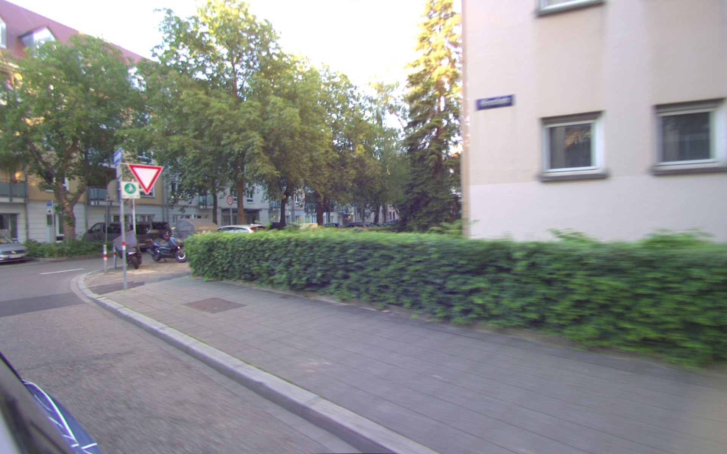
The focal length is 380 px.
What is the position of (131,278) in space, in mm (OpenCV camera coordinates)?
(-6742, 1535, 11229)

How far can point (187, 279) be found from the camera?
1077 cm

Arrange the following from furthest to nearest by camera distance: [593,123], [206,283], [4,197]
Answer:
[4,197]
[206,283]
[593,123]

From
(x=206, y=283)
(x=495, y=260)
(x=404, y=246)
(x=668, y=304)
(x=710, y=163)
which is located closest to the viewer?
(x=668, y=304)

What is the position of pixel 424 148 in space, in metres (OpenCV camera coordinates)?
(4.60, -5.21, 26.16)

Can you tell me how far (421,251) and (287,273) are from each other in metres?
3.28

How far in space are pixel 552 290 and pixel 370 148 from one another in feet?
90.0

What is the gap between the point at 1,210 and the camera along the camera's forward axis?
2319cm

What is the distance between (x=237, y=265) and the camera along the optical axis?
8954 mm

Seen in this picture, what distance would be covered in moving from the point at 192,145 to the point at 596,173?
15.9 m

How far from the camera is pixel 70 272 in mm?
13991

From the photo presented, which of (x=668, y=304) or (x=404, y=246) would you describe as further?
(x=404, y=246)

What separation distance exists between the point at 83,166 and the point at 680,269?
27.6 metres

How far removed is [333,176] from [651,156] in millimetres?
20069

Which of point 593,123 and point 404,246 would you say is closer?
point 404,246

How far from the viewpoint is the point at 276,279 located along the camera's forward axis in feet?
26.3

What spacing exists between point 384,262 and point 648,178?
4.34 meters

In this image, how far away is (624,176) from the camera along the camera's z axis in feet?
19.9

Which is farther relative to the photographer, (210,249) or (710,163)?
(210,249)

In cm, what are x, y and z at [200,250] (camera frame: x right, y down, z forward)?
(-401, 62, 964)

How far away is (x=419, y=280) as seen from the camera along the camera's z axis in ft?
17.6

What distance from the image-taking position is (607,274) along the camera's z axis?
151 inches

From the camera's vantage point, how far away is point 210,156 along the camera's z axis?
675 inches
